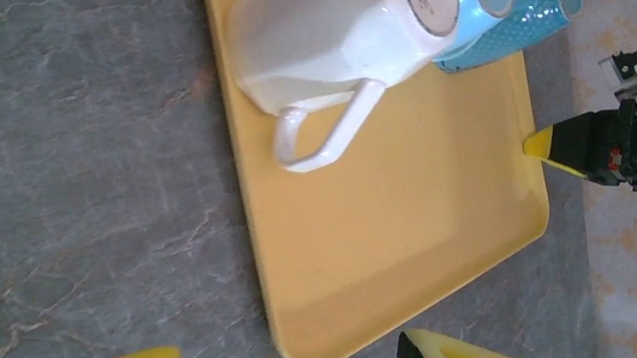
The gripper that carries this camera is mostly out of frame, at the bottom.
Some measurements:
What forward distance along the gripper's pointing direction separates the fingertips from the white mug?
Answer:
15.8 centimetres
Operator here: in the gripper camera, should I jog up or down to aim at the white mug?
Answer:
Up
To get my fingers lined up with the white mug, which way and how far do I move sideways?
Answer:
Right: 1.6 centimetres
